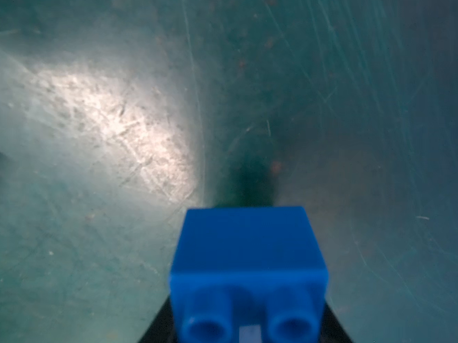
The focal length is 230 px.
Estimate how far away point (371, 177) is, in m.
0.106
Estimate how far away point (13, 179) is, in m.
0.100
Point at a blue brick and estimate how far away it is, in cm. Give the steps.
Pixel: (248, 248)
Edge pixels: (169, 286), (327, 286)
Size in pixels = 327 - 169 = 158 px
Physical size ≈ 4.1 cm
Distance from the camera = focal length · physical size / size in pixels = 230 · 4.1 / 158 = 6.0 cm
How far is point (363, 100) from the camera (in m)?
0.093
